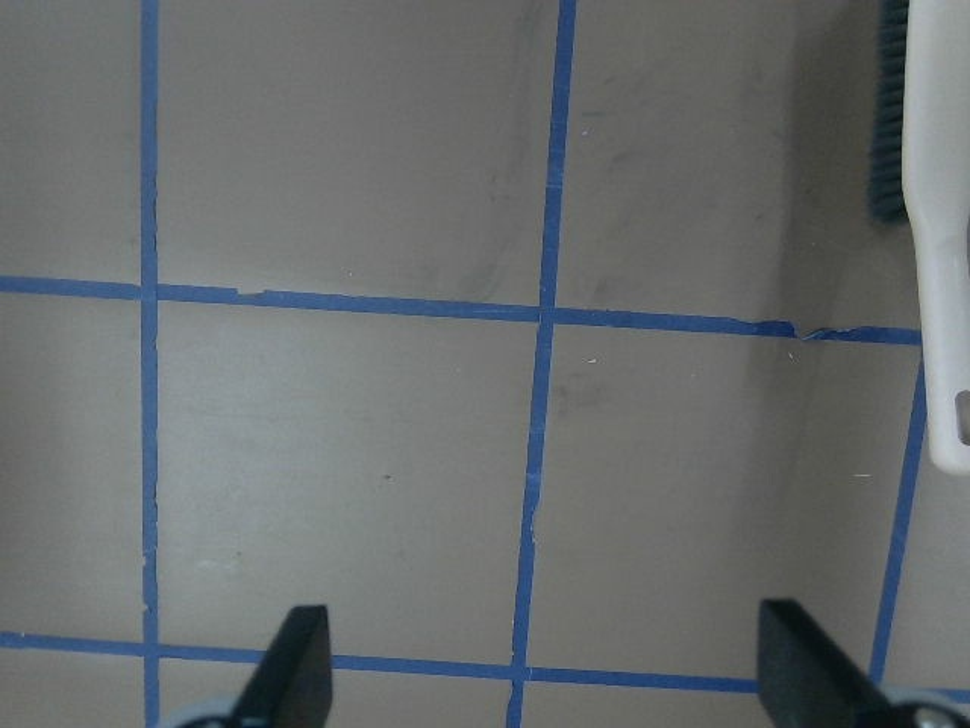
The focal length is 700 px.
Operator: Where do I need to move, side to side and up and down, to be pointing at the brush handle @ (937, 31)?
Robot: 21.4 cm right and 20.8 cm up
